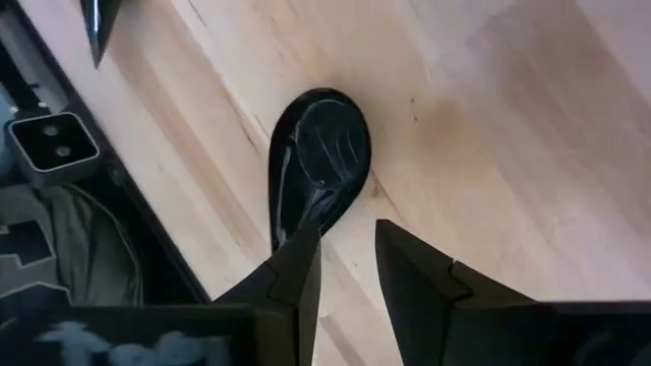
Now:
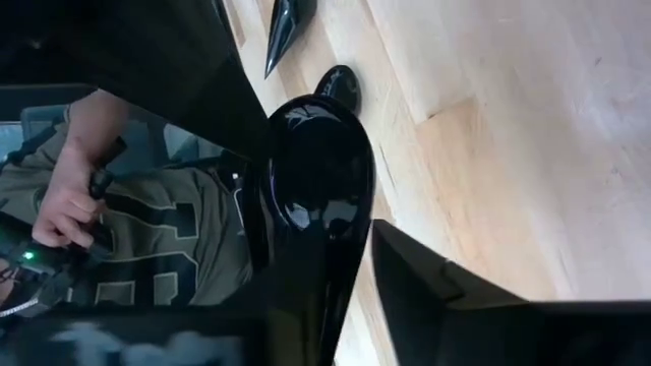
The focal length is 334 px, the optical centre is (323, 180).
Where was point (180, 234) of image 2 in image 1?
[26, 260]
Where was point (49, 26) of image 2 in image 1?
moved
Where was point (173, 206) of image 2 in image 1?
[4, 231]
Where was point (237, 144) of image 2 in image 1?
moved
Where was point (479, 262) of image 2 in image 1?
[323, 70]
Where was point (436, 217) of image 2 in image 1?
[260, 38]
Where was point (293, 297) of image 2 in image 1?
on the gripper
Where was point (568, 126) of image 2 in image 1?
out of view
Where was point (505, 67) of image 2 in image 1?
out of view
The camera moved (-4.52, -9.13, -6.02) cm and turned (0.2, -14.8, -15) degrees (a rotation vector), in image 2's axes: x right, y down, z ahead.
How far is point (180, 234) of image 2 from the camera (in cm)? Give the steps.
In image 1: (26, 260)
Lens distortion: small
Corrected for the turn = (26, 260) rotated by (-0.2, 14.8, 15) degrees = (145, 191)
Disparity in y = 191 - 234 = -43 px
Pixels from centre = 191 - 180 = 11 px
Depth = (focal length * move down - pixels from centre * move ahead) / disparity = (334 * (-9.13) - 11 * (-6.02)) / (-43) = (-3049.42 - (-66.22)) / (-43) = -2983.2 / (-43) = 69.4 cm
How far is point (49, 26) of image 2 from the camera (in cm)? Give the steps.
In image 1: it moved, so can't triangulate
Depth by eye ≈ 7.0 cm
